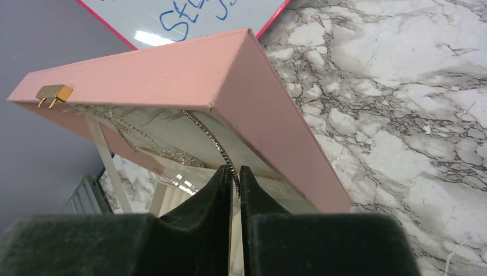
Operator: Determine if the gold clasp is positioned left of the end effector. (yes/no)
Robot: Yes
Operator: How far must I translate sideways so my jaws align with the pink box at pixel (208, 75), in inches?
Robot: Left by 0.2 in
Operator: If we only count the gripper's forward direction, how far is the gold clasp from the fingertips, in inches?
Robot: 0.5 in
